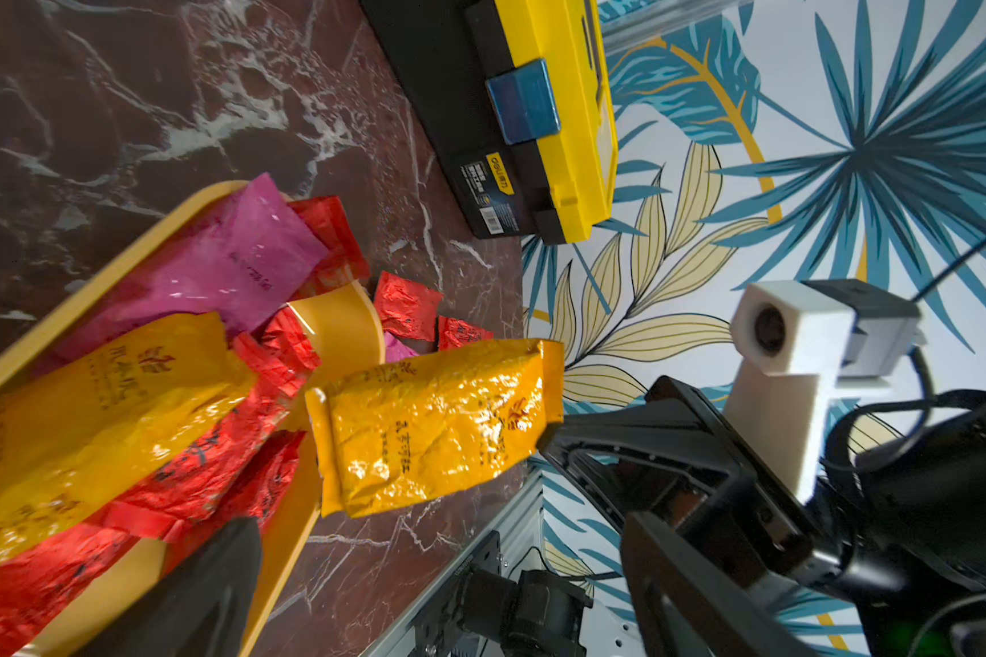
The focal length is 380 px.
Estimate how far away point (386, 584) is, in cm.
38.3
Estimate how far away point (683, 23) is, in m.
0.616
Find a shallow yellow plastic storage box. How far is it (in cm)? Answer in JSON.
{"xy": [340, 318], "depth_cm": 28.9}
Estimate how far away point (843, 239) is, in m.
0.521
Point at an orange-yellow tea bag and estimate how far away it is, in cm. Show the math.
Pixel: (424, 425)
Edges: (317, 453), (561, 396)
Size in the image = sqrt((561 - 317)^2 + (453 - 396)^2) = 251 px
Real size: about 11.0 cm
Distance from the camera = focal length * real size / size in the image = 380 * 11.0 / 251 = 16.7 cm
